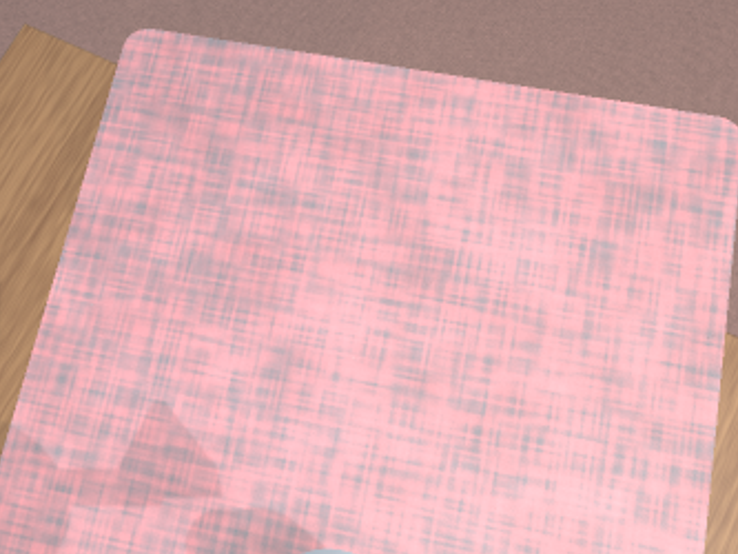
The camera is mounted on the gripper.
Is the spot at column 25, row 366 in front of the spot at column 151, row 25, as seen from the camera? True or false? -> True
How far off is the spot at column 388, row 151 from whoever took this picture, in mm? Just the number. -> 530
Quick one: depth of the spot at column 599, row 515, in mm? Just the number. -> 465
please estimate depth for the spot at column 262, row 550
In mm, please. Just the number. -> 445
How distant is the spot at column 388, row 151 from the spot at column 151, row 25, in mm? Just the number. -> 1006
What's the range from the camera to the spot at column 220, row 145, in mm? Just the number. -> 525
